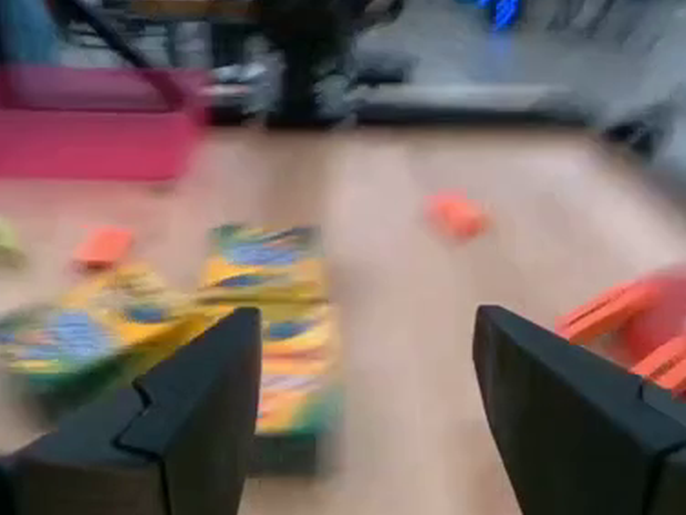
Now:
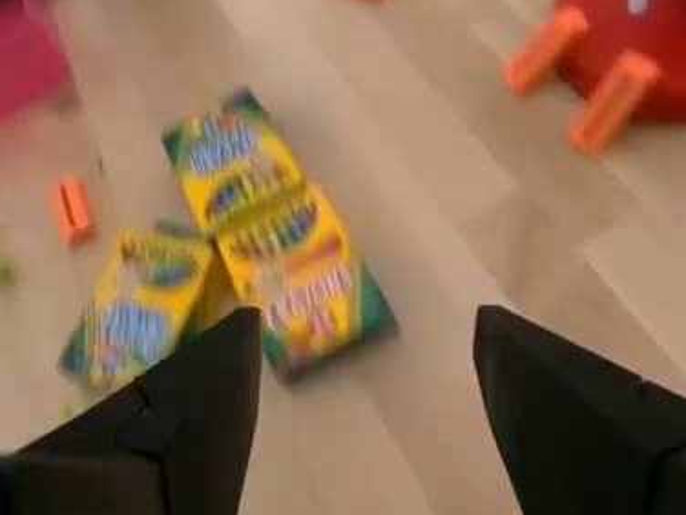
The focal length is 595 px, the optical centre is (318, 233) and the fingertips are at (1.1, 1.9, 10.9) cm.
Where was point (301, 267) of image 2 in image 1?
[271, 357]
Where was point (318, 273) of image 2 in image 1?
[285, 369]
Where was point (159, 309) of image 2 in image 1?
[114, 329]
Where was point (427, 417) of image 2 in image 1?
out of view
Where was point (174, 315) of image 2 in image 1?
[120, 339]
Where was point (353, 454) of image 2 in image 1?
out of view
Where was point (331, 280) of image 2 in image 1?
[295, 380]
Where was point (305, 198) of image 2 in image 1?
[316, 312]
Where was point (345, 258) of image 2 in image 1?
[320, 373]
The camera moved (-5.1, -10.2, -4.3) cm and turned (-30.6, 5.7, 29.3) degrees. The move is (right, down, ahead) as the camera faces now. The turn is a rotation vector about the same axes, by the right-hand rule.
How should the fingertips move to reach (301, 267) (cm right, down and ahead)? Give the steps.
Same point in image 1: (271, 357)
Lens distortion: small
Corrected for the turn = (271, 357) rotated by (30.6, -5.7, -29.3) degrees = (196, 68)
Parallax in y = 68 - 267 = -199 px
Pixels from centre = 68 - 233 = -165 px
Depth = (focal length * move down - pixels from centre * move ahead) / parallax = (595 * (-10.2) - (-165) * (-4.3)) / (-199) = (-6069 - 709.5) / (-199) = -6778.5 / (-199) = 34.1 cm
Right of the camera = (x - centre x) * depth / focal length = (301 - 318) * 34.1 / 595 = -1.0 cm
Down from the camera = (y - centre y) * depth / focal length = (267 - 233) * 34.1 / 595 = 1.9 cm
Offset = (right, down, depth) - fingertips = (-1.0, 1.9, 34.1) - (1.1, 1.9, 10.9) = (-2.1, 0.0, 23.2) cm
If I closed now, would that point be between the fingertips? no
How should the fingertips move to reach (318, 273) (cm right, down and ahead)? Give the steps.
Same point in image 1: (285, 369)
Lens distortion: small
Corrected for the turn = (285, 369) rotated by (30.6, -5.7, -29.3) degrees = (215, 71)
Parallax in y = 71 - 273 = -202 px
Pixels from centre = 71 - 233 = -162 px
Depth = (focal length * move down - pixels from centre * move ahead) / parallax = (595 * (-10.2) - (-162) * (-4.3)) / (-202) = (-6069 - 696.6) / (-202) = -6765.6 / (-202) = 33.5 cm
Right of the camera = (x - centre x) * depth / focal length = (318 - 318) * 33.5 / 595 = 0.0 cm
Down from the camera = (y - centre y) * depth / focal length = (273 - 233) * 33.5 / 595 = 2.3 cm
Offset = (right, down, depth) - fingertips = (0.0, 2.3, 33.5) - (1.1, 1.9, 10.9) = (-1.1, 0.4, 22.6) cm
If I closed now, would that point be between the fingertips? no
